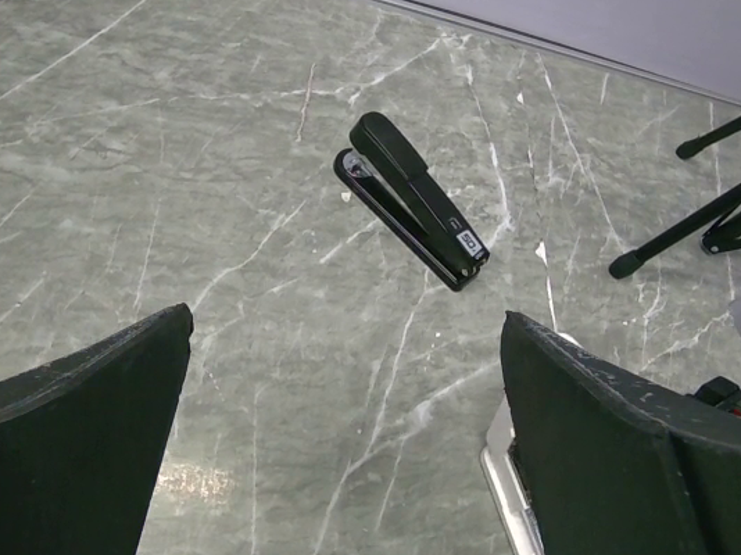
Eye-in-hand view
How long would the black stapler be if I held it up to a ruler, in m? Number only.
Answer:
0.143
